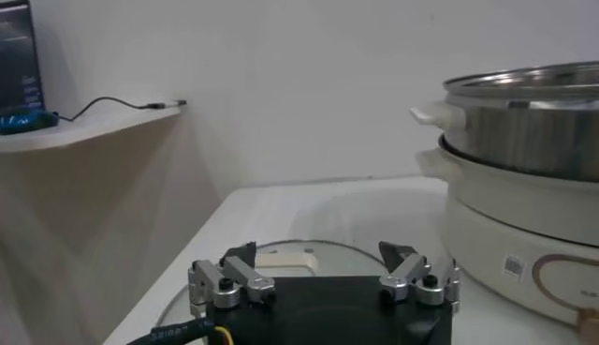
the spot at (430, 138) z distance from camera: 659 millimetres
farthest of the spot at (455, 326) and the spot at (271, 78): the spot at (271, 78)
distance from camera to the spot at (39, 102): 682 millimetres
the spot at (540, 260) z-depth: 268 millimetres
